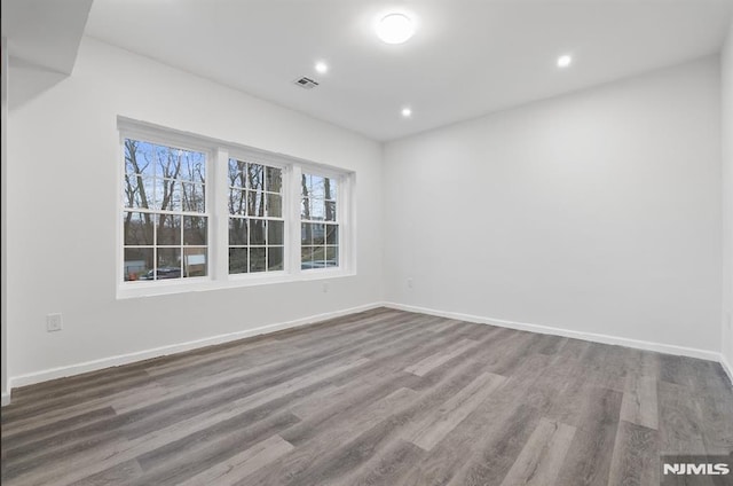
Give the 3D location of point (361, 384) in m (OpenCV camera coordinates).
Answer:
(-0.04, 1.08, 2.57)

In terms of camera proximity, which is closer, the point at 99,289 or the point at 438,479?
the point at 438,479

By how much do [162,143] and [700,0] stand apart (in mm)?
4599

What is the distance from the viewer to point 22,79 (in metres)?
2.52

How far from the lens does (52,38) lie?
7.39 feet

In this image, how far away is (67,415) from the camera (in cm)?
211

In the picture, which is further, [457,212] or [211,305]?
[457,212]

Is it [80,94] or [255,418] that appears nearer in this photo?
[255,418]

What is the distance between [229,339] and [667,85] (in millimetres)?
5103

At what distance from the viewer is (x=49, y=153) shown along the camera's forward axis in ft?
8.65

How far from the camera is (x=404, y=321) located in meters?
4.57

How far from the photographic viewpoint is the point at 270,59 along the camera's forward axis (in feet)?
10.2

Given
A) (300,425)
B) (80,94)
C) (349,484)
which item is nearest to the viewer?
(349,484)

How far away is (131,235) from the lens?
3199 mm

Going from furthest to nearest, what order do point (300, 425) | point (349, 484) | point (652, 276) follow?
point (652, 276) > point (300, 425) > point (349, 484)

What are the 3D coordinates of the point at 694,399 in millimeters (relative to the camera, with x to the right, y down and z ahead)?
(2271, 1082, 2332)

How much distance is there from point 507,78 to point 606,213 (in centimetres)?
176

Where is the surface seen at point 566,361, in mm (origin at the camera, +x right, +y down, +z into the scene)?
(1814, 1076, 3059)

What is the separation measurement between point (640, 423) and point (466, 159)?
346 cm

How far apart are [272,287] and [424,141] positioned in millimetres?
3072

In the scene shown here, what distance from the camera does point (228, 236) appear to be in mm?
3814

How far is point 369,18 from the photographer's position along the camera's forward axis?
257 cm

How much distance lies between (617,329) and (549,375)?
1356 millimetres
